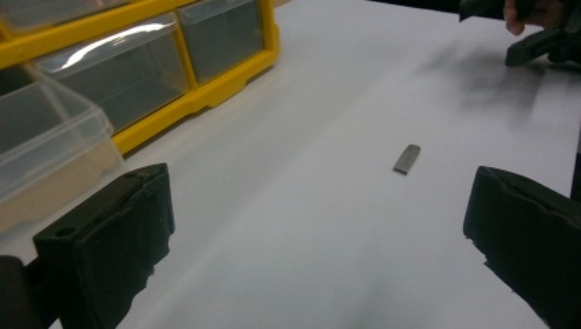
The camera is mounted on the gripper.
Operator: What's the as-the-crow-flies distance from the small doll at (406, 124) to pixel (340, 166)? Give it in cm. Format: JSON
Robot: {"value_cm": null}
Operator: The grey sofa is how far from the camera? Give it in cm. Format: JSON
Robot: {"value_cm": null}
